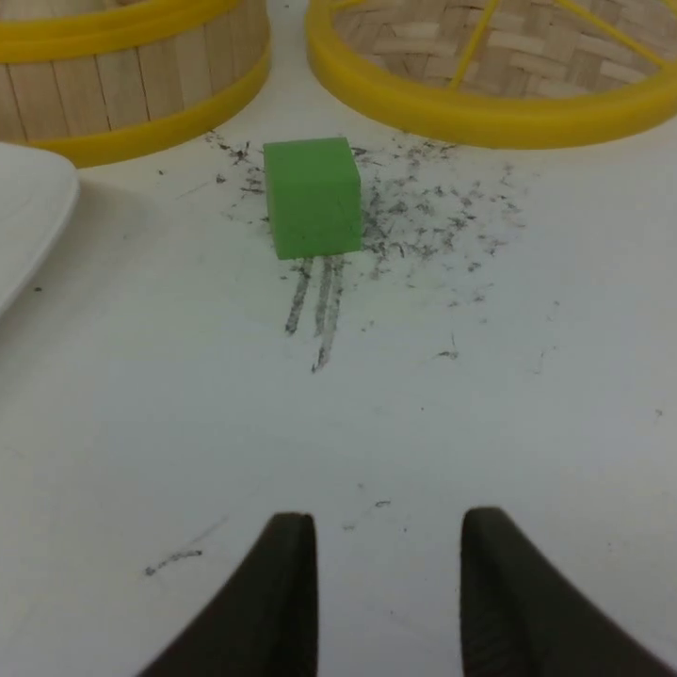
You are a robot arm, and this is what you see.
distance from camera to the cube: 333 mm.
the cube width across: 36 mm.
